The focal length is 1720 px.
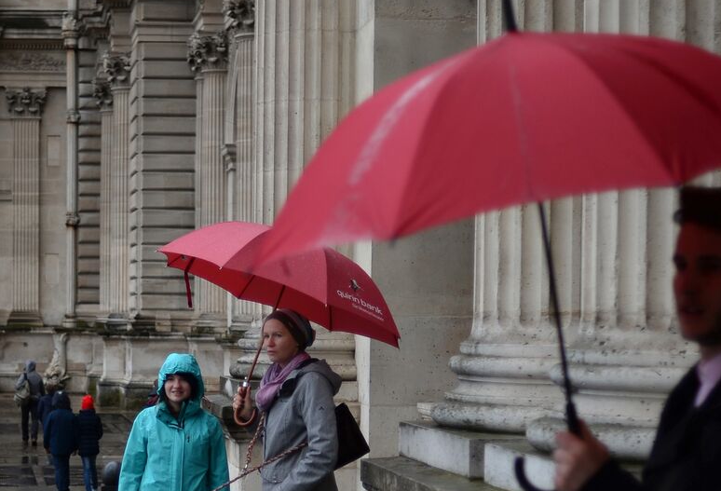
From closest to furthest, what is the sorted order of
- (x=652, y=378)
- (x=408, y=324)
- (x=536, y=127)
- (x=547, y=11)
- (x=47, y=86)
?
(x=536, y=127)
(x=652, y=378)
(x=547, y=11)
(x=408, y=324)
(x=47, y=86)

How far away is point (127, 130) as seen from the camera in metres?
36.0

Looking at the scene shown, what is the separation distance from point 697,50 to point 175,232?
90.2ft

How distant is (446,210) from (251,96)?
20.9 m

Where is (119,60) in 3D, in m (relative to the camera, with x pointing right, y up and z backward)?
(-4.96, 3.82, -35.43)

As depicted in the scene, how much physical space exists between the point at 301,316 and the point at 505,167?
566 cm

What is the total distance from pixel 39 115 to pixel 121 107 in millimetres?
11934

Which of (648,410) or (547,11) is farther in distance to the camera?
(547,11)

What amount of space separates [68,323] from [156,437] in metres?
32.6

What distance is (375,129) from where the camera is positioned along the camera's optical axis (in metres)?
3.36

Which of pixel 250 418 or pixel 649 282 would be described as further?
pixel 250 418

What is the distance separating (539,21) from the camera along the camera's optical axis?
671 centimetres

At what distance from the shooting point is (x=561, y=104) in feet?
10.4

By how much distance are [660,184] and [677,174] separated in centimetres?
4

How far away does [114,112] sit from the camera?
38295 mm

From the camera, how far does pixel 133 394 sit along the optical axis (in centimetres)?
3422

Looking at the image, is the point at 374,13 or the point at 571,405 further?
the point at 374,13

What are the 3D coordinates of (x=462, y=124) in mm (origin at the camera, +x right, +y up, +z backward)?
(189, 224, -3195)

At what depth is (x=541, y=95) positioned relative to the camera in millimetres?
3188

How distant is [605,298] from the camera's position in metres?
5.61

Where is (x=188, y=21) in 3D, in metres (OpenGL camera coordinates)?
(-3.08, 4.01, -30.90)

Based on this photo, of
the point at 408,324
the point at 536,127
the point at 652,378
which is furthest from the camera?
the point at 408,324

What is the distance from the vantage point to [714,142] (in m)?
3.28
